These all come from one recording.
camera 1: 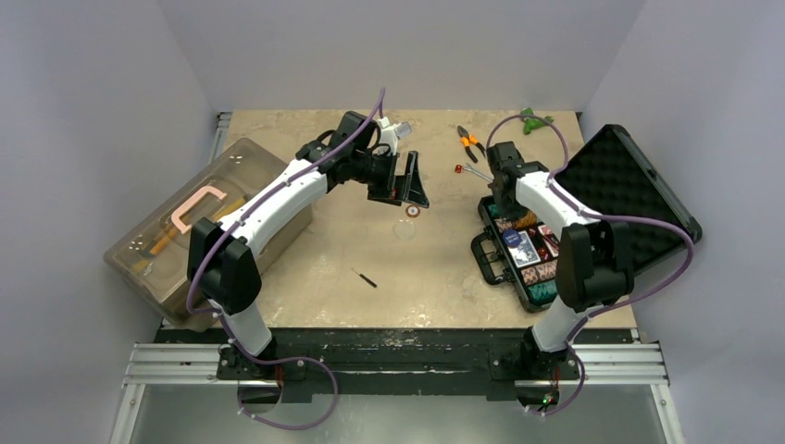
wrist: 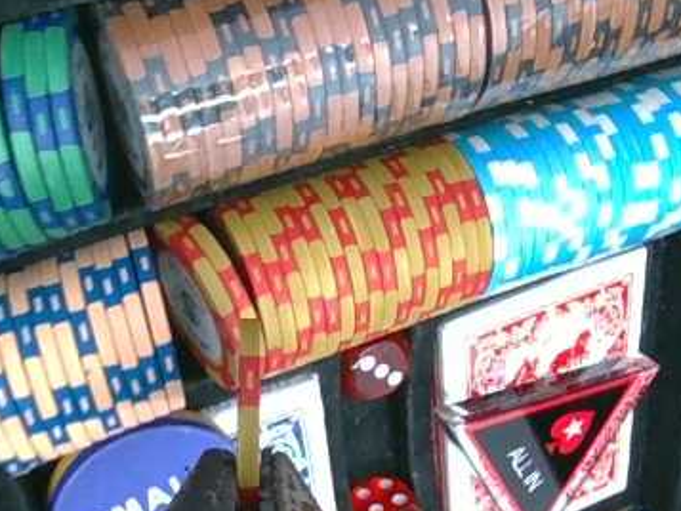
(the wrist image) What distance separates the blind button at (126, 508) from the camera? 0.178 m.
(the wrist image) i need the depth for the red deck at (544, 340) 0.231 m.
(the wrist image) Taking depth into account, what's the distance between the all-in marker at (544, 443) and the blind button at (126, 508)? 0.120 m.
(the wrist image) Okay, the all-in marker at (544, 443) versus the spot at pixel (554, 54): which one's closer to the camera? The spot at pixel (554, 54).
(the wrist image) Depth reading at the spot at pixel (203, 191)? 0.154 m.
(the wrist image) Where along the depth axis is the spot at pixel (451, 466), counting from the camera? 0.235 m.
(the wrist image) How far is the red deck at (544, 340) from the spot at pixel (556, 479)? 0.045 m.
